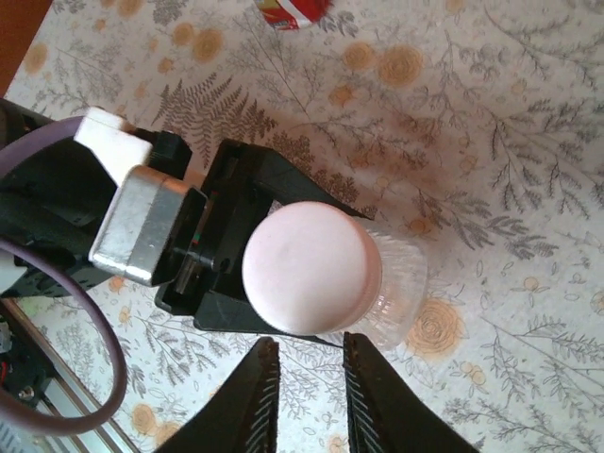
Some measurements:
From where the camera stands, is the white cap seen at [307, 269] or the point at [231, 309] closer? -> The white cap seen at [307, 269]
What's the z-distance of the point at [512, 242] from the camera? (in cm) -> ~26.8 cm
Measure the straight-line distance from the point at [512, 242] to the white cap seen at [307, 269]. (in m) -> ~0.223 m
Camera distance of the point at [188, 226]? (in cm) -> ~14.4 cm
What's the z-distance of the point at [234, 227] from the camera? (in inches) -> ~7.7 in
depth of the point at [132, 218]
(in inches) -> ~5.2 in
